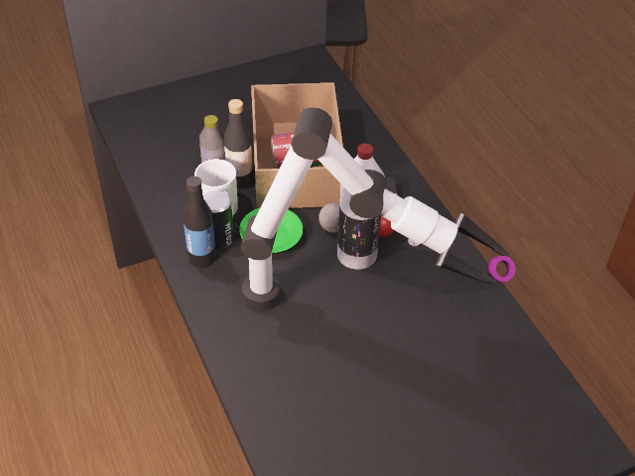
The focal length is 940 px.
The distance between the lens and the bottle at (198, 226) is 1.93 metres.
The distance between the lens and pixel (482, 78) is 3.53 metres.
The distance between the lens and the can at (220, 217) is 1.99 metres.
The distance between the lens and the ball at (329, 217) is 2.05 metres.
The distance between the lens and pixel (365, 149) is 1.83 metres.
The distance between the lens and pixel (387, 77) is 3.52 metres.
From the look of it, pixel (313, 196) is 2.13 metres from the camera.
